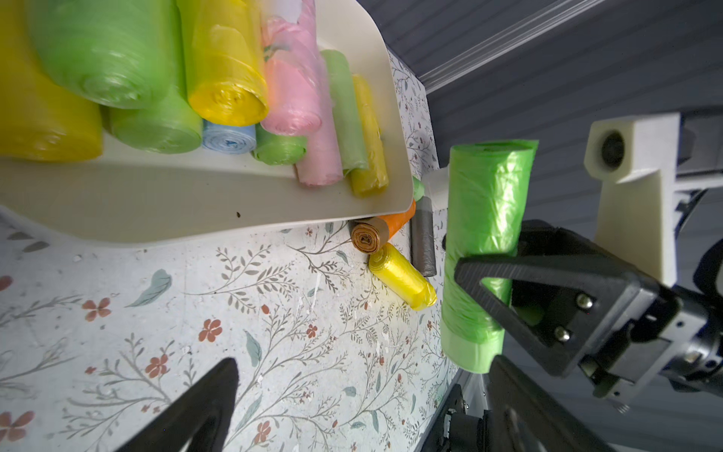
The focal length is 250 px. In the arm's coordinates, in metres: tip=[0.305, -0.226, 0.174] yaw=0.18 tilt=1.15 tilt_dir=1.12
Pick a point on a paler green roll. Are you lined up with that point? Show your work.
Paler green roll: pixel (347, 121)
Where the gripper would land if it went straight down: (190, 350)
Gap right in the image ≈ 0.099 m
Gap up in the image ≈ 0.232 m
Image right, in the arm's axes = (cos(yaw), sin(yaw)) = (cos(0.18), sin(0.18)) = (0.984, 0.179)
Image up, in the arm's axes = (-sin(yaw), cos(yaw)) = (-0.179, 0.984)
Move = gap right × image right + gap up × image up = 0.099 × (0.984, 0.179) + 0.232 × (-0.179, 0.984) = (0.056, 0.246) m
Goal = tip + move = (0.305, -0.226) + (0.056, 0.246) = (0.361, 0.020) m
Distance to move = √(0.056² + 0.246²) = 0.252 m
Lined up (within 0.02 m)? 0.252 ≥ 0.02, so no
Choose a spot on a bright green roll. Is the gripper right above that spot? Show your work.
Bright green roll: pixel (490, 168)
Where the gripper would land if it went straight down: (190, 350)
Gap right in the image ≈ 0.042 m
Gap up in the image ≈ 0.084 m
Image right, in the arm's axes = (cos(yaw), sin(yaw)) = (cos(0.18), sin(0.18)) = (0.984, 0.179)
Image up, in the arm's axes = (-sin(yaw), cos(yaw)) = (-0.179, 0.984)
Move = gap right × image right + gap up × image up = 0.042 × (0.984, 0.179) + 0.084 × (-0.179, 0.984) = (0.026, 0.090) m
Goal = tip + move = (0.305, -0.226) + (0.026, 0.090) = (0.331, -0.136) m
Distance to move = √(0.026² + 0.090²) = 0.094 m
Lined up (within 0.02 m)? 0.094 ≥ 0.02, so no
